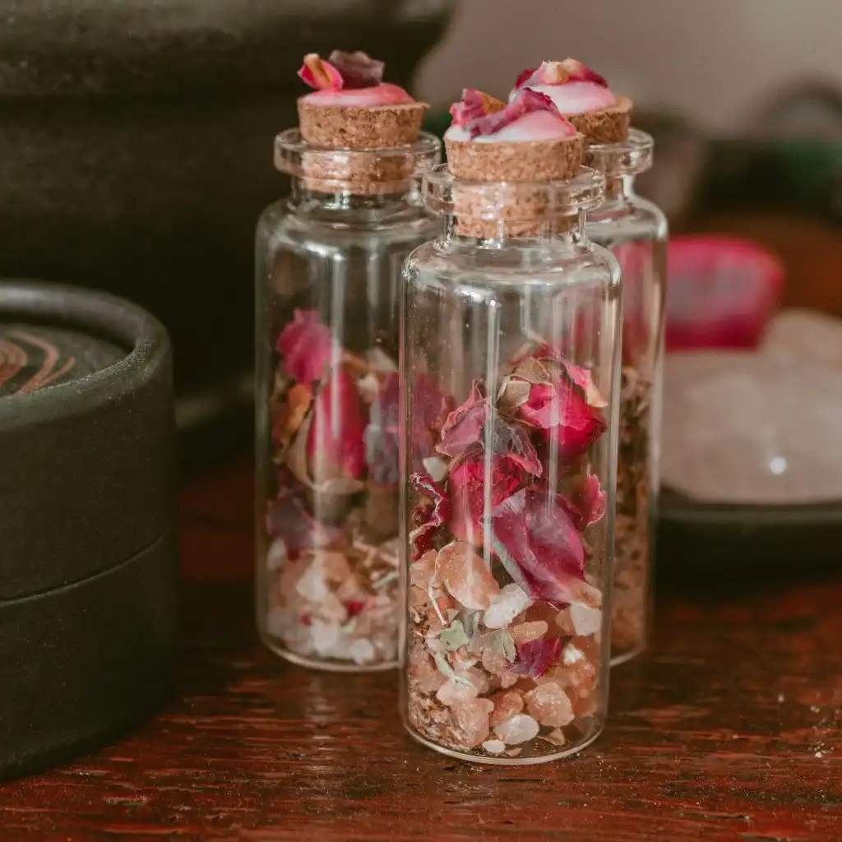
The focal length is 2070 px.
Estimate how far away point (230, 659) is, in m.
0.232
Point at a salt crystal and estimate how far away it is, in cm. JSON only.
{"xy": [550, 705], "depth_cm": 20.9}
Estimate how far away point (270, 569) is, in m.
0.235
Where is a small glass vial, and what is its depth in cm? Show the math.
Position in the image: (511, 469)
Opposite edges: (501, 761), (515, 183)
Size in pixels = √((515 - 501)² + (761 - 183)²) = 578 px
True size ≈ 5.8 cm
Distance from the camera = focal length × true size / size in pixels = 2070 × 5.8 / 578 = 20.8 cm
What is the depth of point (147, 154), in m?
0.246
